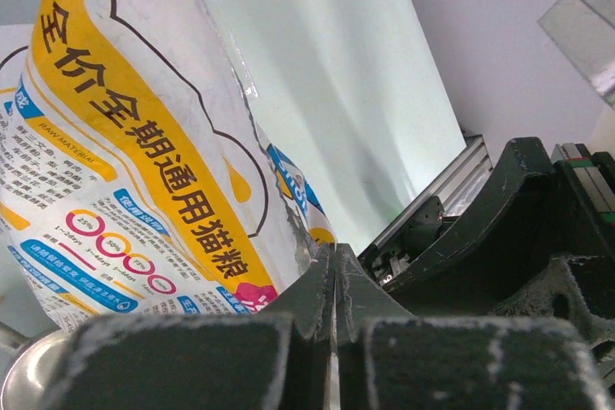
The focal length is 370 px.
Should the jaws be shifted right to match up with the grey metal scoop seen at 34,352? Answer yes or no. no
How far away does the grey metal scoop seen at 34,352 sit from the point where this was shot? 272mm
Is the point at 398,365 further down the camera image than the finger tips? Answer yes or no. yes
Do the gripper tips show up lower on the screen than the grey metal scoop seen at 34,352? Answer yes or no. no
